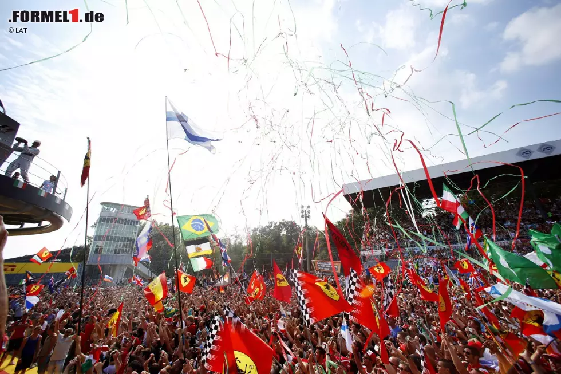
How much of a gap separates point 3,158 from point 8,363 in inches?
278

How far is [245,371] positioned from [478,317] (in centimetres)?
710

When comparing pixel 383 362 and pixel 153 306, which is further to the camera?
pixel 153 306

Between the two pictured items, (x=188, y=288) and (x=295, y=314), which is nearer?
(x=295, y=314)

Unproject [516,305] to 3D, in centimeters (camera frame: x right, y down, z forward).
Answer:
(382, 192, 428)

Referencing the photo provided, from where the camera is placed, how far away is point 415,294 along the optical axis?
1180 centimetres

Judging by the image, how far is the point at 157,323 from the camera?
28.3ft

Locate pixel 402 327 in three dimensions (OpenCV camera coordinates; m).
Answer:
(3.28, 3.77, 7.10)

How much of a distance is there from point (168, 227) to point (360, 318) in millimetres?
55064

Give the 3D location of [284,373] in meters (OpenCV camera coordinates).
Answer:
(0.06, 2.80, 3.97)

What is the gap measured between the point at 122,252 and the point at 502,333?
55.3 meters

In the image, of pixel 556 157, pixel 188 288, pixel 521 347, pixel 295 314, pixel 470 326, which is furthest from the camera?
pixel 556 157

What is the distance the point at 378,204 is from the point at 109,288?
3206 cm

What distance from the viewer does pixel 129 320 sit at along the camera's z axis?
9305 mm

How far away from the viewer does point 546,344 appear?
3.76 meters

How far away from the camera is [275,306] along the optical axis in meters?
10.9

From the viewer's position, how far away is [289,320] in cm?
741

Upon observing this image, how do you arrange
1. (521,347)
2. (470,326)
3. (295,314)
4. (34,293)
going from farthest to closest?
(34,293), (295,314), (470,326), (521,347)

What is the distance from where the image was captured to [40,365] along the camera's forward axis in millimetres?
7199

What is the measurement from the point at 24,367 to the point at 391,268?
1927 centimetres

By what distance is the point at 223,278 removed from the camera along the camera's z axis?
15.7 meters

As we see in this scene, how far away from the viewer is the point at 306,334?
20.7 feet

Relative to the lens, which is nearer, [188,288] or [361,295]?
[361,295]
